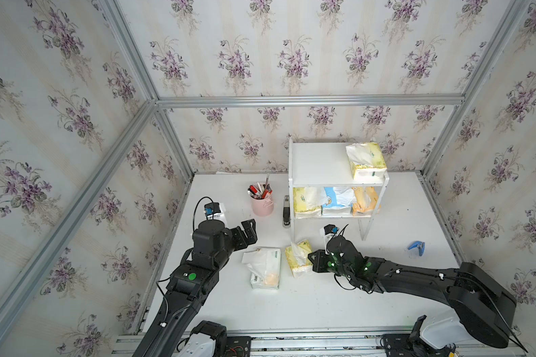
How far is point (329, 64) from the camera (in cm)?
89.4
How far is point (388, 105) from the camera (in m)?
1.022
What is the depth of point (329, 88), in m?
0.963
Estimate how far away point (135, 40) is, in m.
0.801
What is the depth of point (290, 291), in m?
0.859
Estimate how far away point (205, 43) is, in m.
0.829
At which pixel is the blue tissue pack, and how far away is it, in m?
(332, 207), 0.835 m
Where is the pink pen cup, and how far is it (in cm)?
(262, 207), 100.9 cm
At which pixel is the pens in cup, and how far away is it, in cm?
(259, 192), 102.3 cm
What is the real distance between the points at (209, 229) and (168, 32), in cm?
68.6
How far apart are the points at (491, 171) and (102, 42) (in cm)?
130.7
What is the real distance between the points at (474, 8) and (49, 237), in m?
1.303
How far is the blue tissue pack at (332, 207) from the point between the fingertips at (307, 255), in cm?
18.5
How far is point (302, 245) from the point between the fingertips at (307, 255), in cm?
5.0
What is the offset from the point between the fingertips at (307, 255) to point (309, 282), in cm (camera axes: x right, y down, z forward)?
0.6, 10.2, 3.0
